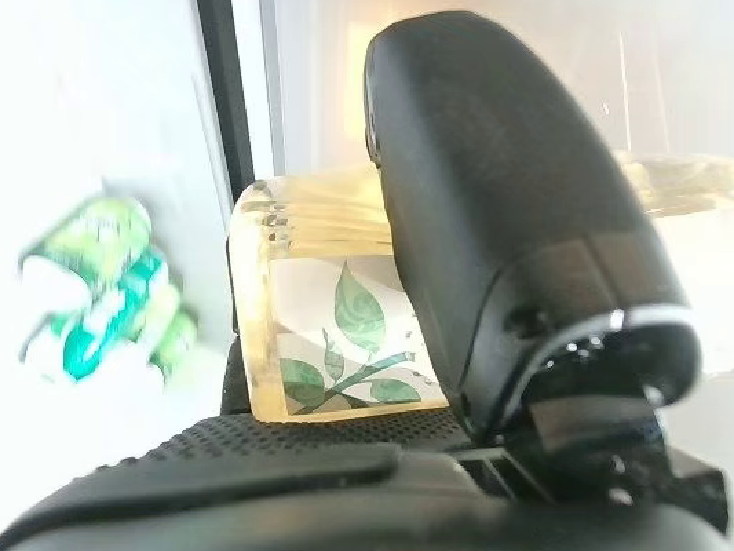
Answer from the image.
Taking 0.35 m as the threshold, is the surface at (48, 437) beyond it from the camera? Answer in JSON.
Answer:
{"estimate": true}
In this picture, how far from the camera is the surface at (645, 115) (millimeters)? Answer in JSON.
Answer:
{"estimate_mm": 285}
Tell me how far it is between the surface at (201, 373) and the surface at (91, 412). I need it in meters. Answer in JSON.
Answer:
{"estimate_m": 0.154}
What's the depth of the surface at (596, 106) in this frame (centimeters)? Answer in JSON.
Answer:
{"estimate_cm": 29.1}
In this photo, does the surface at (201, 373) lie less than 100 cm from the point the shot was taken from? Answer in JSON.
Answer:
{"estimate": true}
